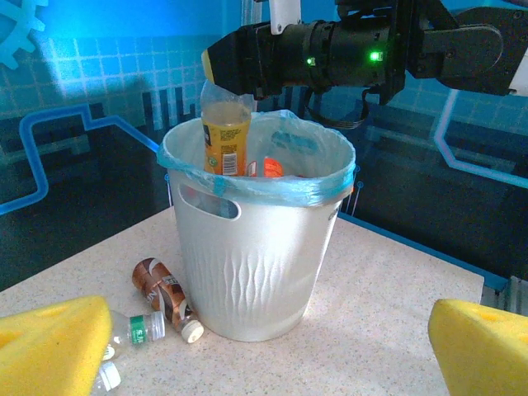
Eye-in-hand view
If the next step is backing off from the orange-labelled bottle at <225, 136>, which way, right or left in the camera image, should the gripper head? right
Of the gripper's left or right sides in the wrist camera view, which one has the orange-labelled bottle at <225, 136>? left
